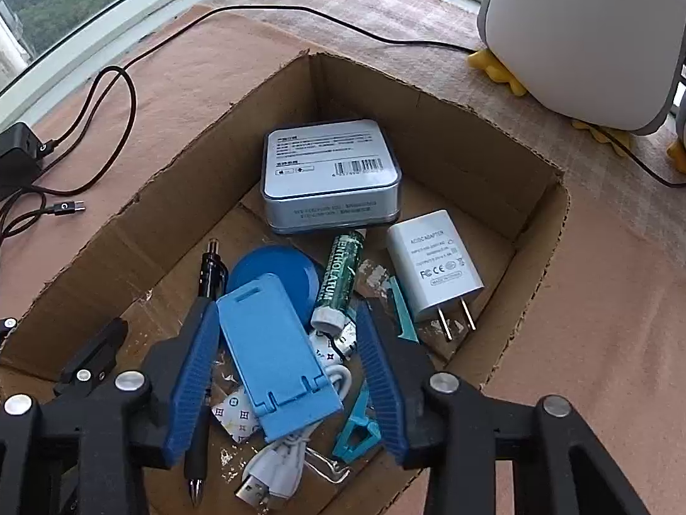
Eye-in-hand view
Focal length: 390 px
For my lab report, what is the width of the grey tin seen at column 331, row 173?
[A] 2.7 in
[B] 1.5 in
[A] 2.7 in
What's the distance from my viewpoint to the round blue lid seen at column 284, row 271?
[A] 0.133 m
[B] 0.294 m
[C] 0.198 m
[C] 0.198 m
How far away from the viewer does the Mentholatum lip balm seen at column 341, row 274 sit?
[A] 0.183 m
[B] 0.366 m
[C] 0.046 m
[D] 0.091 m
[A] 0.183 m
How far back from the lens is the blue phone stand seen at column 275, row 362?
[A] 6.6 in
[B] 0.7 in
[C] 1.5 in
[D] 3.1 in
[A] 6.6 in
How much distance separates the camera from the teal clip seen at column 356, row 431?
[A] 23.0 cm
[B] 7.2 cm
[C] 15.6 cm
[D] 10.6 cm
[C] 15.6 cm
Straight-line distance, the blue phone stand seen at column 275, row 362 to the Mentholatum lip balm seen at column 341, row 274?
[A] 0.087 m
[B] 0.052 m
[B] 0.052 m
